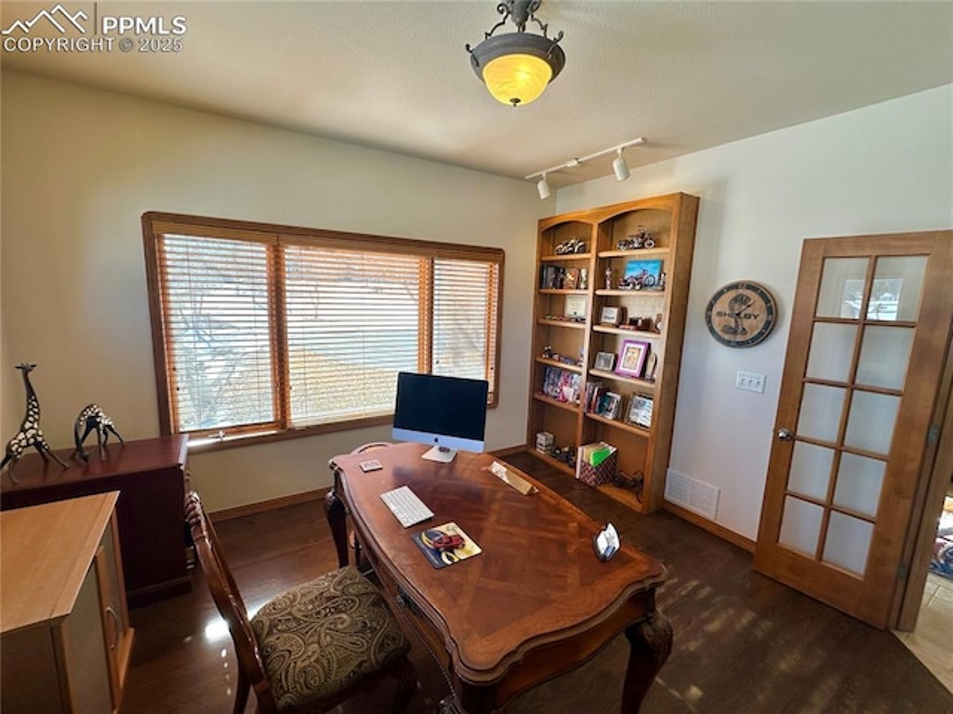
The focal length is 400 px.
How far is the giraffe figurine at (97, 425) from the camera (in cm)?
205.5
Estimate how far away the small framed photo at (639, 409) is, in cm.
321.3
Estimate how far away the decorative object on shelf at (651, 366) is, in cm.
313.1
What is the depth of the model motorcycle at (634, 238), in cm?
312.7
